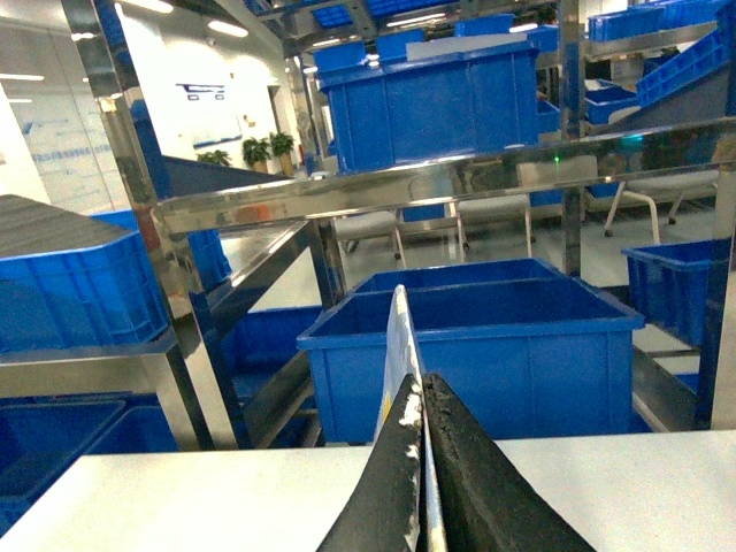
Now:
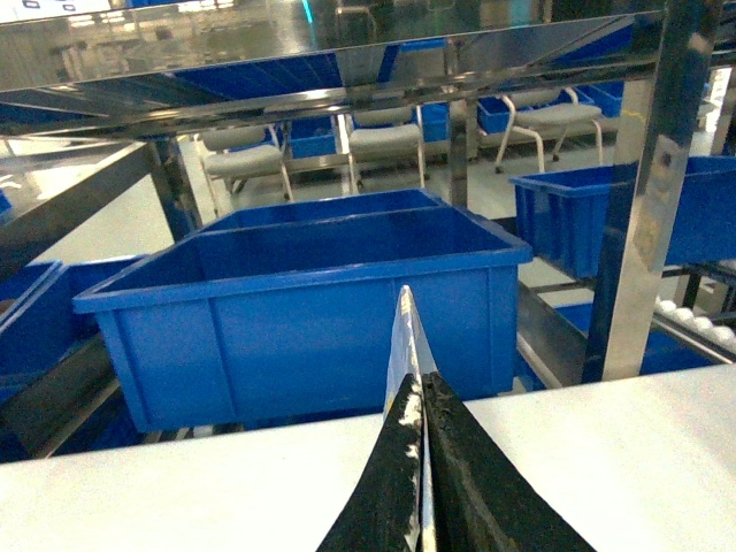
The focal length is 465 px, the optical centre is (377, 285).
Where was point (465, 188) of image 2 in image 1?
[578, 255]
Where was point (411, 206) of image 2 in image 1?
[530, 275]
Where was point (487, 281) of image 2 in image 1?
[603, 343]
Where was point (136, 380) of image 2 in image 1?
[331, 401]
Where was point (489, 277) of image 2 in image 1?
[606, 340]
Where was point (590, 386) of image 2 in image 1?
[694, 433]
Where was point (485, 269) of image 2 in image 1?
[602, 333]
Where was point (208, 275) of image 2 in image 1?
[362, 327]
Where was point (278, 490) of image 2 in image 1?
hidden
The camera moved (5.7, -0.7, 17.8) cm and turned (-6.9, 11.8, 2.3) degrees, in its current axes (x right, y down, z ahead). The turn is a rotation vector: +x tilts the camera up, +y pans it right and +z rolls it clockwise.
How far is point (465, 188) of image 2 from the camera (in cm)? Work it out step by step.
Same point in image 1: (578, 255)
Lens distortion: small
With the camera's turn undone = (578, 255) rotated by (6.9, -11.8, -2.3) degrees = (472, 196)
Shift in y = 196 - 188 = 8 px, too small to triangulate
Depth by eye ~ 110.1 cm
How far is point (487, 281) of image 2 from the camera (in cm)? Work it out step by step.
Same point in image 1: (603, 343)
Lens distortion: small
With the camera's turn undone = (603, 343) rotated by (6.9, -11.8, -2.3) degrees = (494, 278)
Shift in x = 494 - 487 = 7 px, too small to triangulate
Depth by eye ~ 48.1 cm
